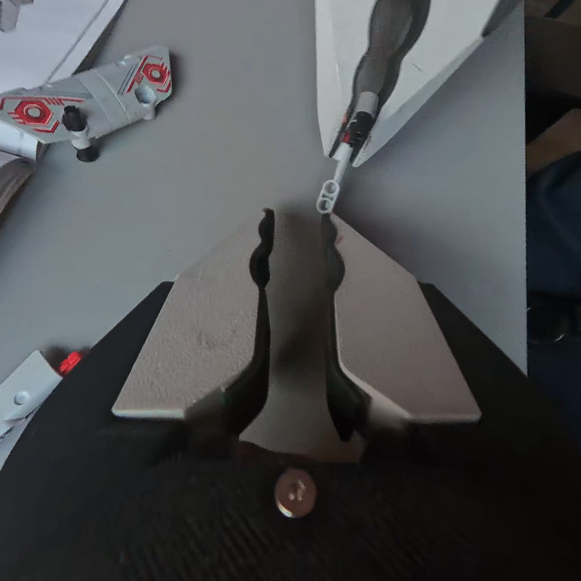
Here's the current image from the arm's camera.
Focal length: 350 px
(1) For the surface at column 166, row 533 and the surface at column 342, row 414, which is farther from the camera?
Solution: surface at column 342, row 414
(2) Which one's nearer, the surface at column 528, row 394 or the surface at column 476, row 87?
Solution: surface at column 528, row 394
(3) Work out how far the surface at column 528, row 394 is from the surface at column 166, row 533. I need it in mm. Leave out the unit.
Solution: 65
(4) Taking the surface at column 107, row 494 as the closer one, how much farther is the surface at column 446, row 252 in mm? Leave out the unit.
Solution: 118
